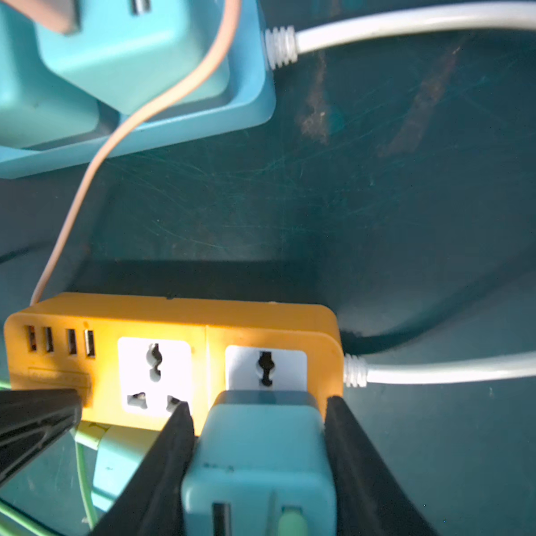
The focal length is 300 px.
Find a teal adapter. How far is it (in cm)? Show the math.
Position in the image: (139, 43)
Endpoints: (42, 57), (203, 57)
Size in pixels = 203 - 42 = 161 px
Actual size: about 4.1 cm
Depth = focal length * actual size / size in pixels = 300 * 4.1 / 161 = 7.6 cm
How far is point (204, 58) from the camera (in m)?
0.083
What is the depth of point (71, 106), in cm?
9.8
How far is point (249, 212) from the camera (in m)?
0.150
